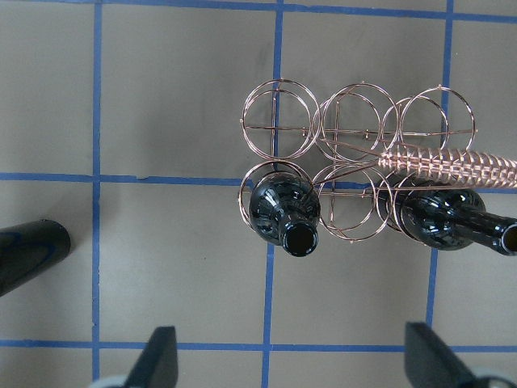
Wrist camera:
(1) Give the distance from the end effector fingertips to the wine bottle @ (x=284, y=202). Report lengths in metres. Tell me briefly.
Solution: 0.196 meters in a straight line.
